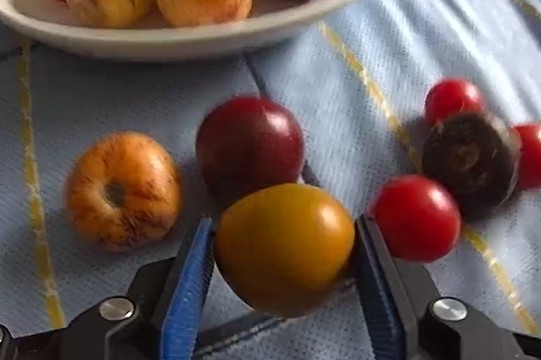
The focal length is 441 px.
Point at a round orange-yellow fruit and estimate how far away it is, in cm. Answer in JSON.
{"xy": [284, 246], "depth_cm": 10.1}
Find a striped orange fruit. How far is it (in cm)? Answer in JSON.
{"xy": [122, 190], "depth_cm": 13.0}
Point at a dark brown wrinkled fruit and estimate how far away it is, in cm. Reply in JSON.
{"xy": [470, 156], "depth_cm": 15.4}
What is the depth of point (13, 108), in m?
0.177
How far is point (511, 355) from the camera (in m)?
0.066
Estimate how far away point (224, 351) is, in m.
0.126
